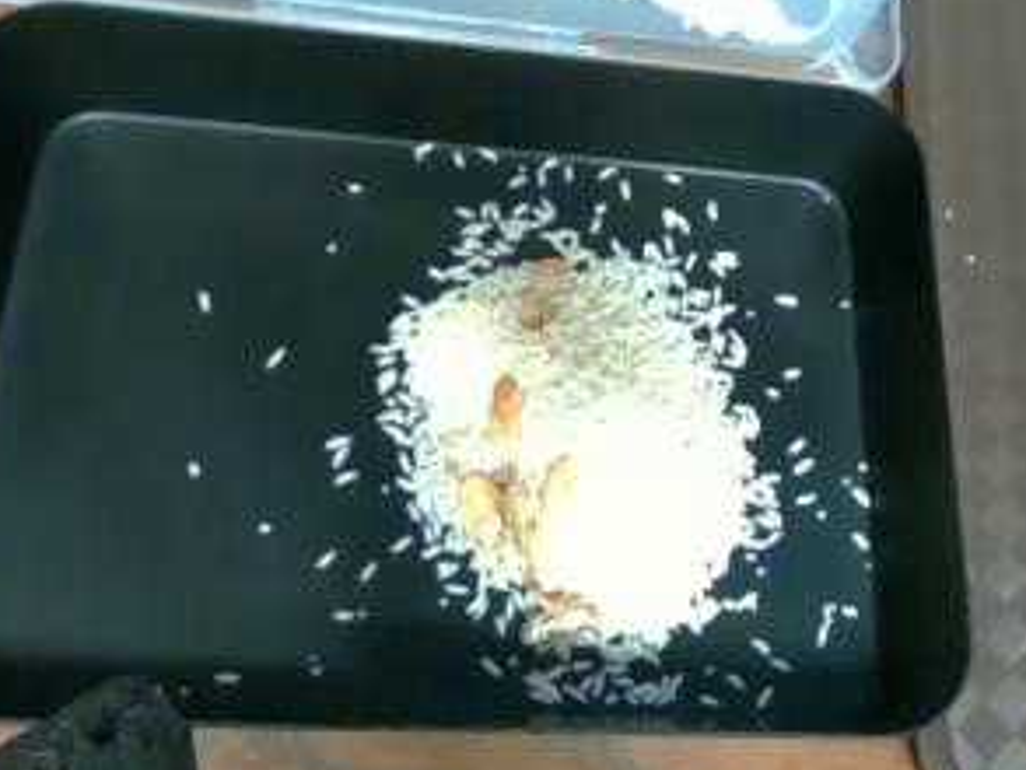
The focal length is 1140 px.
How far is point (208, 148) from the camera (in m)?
0.342
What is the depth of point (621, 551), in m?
0.315
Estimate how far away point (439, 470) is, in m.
0.316
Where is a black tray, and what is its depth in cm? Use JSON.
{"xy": [47, 565], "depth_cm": 29.1}
